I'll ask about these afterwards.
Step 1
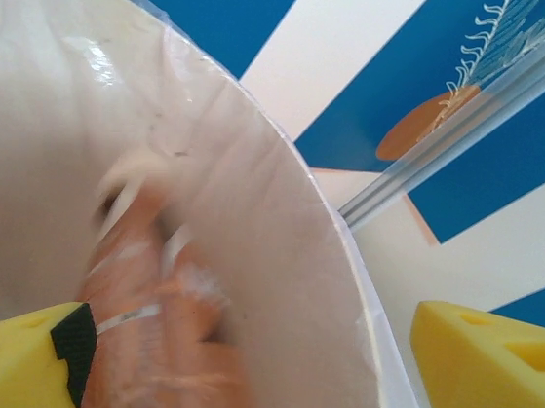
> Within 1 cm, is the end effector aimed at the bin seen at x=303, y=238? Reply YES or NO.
NO.
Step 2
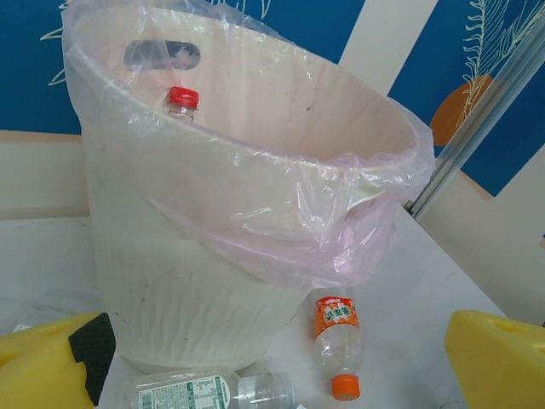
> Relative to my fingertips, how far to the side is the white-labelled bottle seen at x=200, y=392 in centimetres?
left: 6.6
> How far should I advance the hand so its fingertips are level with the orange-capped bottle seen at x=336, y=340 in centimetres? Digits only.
21.5
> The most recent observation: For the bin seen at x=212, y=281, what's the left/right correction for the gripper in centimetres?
left: 4.4
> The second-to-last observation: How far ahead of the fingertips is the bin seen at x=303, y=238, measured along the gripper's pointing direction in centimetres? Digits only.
7.1
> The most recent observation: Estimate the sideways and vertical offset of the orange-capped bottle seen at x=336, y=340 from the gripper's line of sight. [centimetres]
right: 7.2 / down: 24.2
